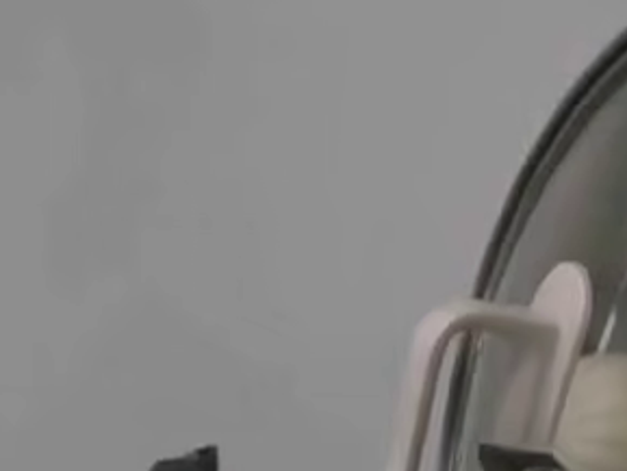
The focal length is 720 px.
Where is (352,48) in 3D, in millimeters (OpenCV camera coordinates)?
(30, -143, 564)

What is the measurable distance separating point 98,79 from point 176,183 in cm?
9.6

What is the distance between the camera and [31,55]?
546mm

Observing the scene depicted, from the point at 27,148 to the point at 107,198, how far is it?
7.0cm

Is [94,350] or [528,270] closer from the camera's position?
[528,270]

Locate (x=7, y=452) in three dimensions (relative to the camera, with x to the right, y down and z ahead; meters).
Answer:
(-0.247, 0.175, 0.562)

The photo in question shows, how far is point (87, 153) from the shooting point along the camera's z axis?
1.812 ft

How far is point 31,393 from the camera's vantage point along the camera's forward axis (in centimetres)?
56.0

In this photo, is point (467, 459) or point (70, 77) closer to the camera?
point (467, 459)

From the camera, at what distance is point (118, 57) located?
55.0 cm

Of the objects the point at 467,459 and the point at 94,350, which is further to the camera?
the point at 94,350

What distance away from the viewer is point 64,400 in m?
0.563

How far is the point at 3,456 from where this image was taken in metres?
0.562

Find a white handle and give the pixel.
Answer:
(426, 383)

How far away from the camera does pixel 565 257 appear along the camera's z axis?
329 millimetres

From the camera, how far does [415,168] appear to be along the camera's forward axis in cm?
57.4

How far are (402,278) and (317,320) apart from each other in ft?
0.251

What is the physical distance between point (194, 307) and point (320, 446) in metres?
0.156
